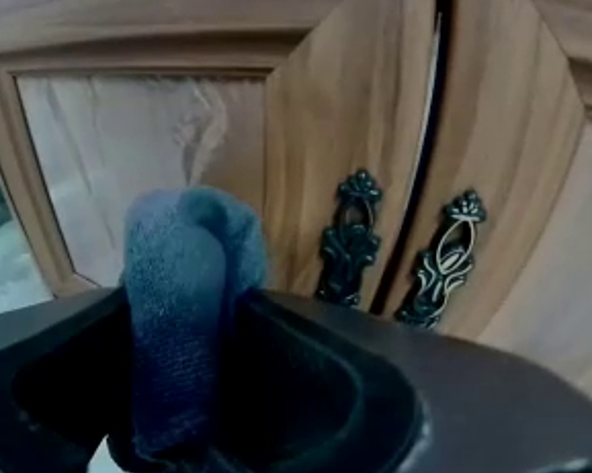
I'm checking: the dark blue cloth located at column 189, row 302 further than 4 centimetres from the camera?
Answer: yes
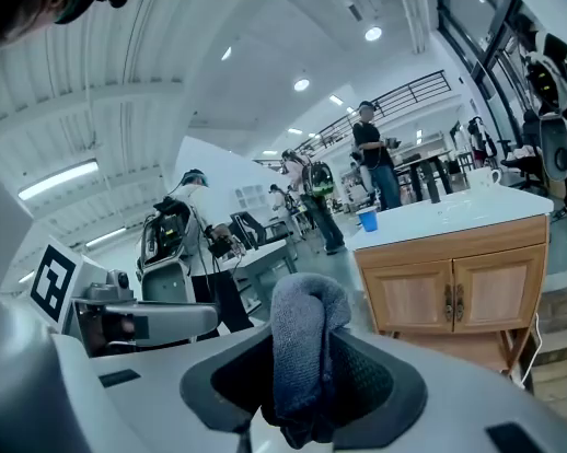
I'm checking: the spot at pixel column 246, row 184 further than 200 centimetres from the camera?
Answer: yes
